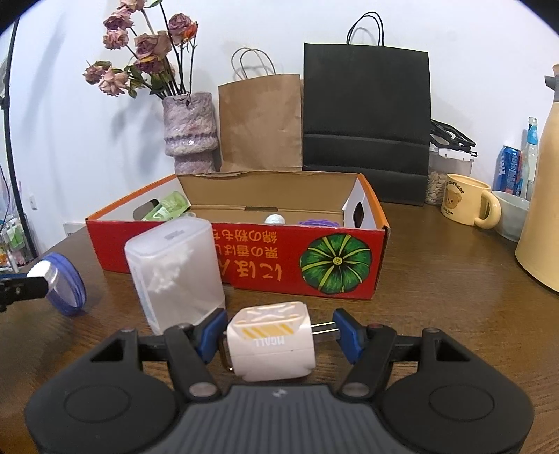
**Based on this photo, what's the distance between the surface at (466, 257) and the surface at (253, 397)?
A) 13.5 in
B) 22.2 in
C) 8.3 in**
A

**Based on this photo, what's the distance between the surface at (278, 130) and the surface at (207, 249)?
A) 72.5 in
B) 35.1 in
C) 17.0 in**
C

**Based on this photo, what's the distance between the surface at (398, 312) and the surface at (232, 107)?
A) 12.2 in
B) 6.8 in
C) 21.8 in
D) 3.8 in**
C

**Along the viewing direction, how far away is the surface at (278, 130)?
A) 7.2 in
B) 12.0 in
C) 4.3 in
D) 20.2 in**
D

**Of the surface at (466, 257) and the surface at (253, 397), which has the smaller depth?
A) the surface at (253, 397)
B) the surface at (466, 257)**
A

**From this vantage point, how far off is the surface at (232, 107)?
A) 11.2 in
B) 21.0 in**
B

